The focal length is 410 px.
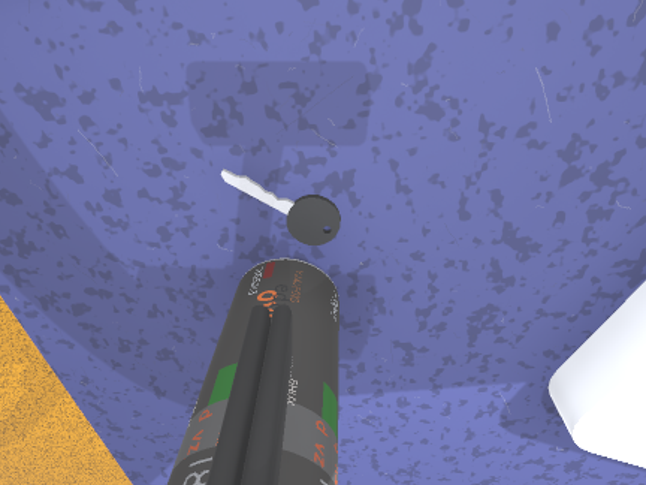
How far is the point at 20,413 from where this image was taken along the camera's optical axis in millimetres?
1423

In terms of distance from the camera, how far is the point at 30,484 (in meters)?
1.653

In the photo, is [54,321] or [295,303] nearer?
[295,303]

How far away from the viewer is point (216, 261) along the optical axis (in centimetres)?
20.7

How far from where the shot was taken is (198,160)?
0.180 m

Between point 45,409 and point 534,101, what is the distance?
1.721 meters

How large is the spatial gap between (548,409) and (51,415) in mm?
1651

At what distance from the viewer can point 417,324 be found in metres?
0.223

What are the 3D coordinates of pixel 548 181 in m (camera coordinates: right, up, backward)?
(0.099, 0.027, -0.178)

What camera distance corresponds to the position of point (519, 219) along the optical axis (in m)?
0.188

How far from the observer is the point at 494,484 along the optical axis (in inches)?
11.82

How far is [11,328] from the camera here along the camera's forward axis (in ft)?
3.994

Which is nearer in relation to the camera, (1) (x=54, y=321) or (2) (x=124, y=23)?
(2) (x=124, y=23)

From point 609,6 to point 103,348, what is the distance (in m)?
0.287

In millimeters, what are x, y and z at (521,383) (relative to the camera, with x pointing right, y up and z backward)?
(120, -85, -244)

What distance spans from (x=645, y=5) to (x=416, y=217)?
11.1cm

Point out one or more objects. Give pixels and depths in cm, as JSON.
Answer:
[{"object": "key", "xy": [298, 213], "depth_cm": 18.7}, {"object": "can", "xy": [305, 400], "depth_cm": 13.5}]
